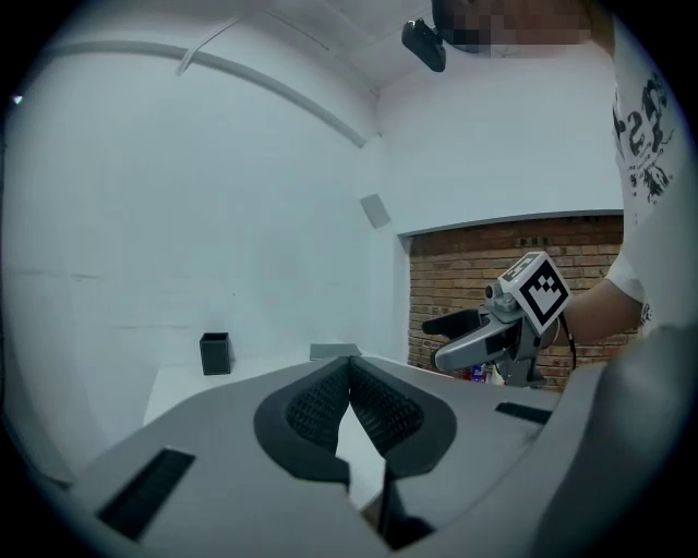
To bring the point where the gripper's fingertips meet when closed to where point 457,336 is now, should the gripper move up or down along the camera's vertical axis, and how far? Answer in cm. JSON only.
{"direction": "down", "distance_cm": 4.0}

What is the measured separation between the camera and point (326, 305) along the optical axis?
866 millimetres

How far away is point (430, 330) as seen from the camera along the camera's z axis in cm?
25.1

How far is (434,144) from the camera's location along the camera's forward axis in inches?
35.01

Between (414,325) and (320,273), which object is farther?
(414,325)

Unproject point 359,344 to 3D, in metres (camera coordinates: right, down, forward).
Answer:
(0.068, 0.444, 1.038)

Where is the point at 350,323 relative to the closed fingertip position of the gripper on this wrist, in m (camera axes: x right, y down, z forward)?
(0.002, 0.225, 0.878)

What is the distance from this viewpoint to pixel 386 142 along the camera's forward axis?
1.140 metres

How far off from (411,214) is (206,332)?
1253mm

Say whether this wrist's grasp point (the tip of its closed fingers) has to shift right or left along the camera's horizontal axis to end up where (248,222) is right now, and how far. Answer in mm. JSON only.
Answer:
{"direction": "left", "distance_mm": 421}

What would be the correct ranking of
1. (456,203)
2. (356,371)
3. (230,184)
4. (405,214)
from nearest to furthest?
(356,371) → (230,184) → (456,203) → (405,214)

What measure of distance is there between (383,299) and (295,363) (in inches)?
27.49

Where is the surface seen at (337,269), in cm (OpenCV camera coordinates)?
(-6.5, -4.6, 92.6)

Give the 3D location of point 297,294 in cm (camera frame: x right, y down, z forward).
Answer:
(-24.3, 8.0, 75.1)

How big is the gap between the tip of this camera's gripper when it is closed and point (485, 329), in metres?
0.143

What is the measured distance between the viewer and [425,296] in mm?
1093

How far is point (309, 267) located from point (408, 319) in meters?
0.828

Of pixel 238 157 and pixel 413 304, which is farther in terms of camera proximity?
pixel 413 304

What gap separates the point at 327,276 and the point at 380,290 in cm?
41.2

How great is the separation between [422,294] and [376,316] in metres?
0.363

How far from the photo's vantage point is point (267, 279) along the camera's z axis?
2.154 ft

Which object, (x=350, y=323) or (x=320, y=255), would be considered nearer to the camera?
(x=320, y=255)

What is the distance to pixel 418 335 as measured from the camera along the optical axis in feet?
3.656

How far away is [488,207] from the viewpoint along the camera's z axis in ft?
2.356

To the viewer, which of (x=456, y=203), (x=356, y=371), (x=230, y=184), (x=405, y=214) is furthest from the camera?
(x=405, y=214)

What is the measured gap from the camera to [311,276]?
2.646ft

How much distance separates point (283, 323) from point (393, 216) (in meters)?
0.965
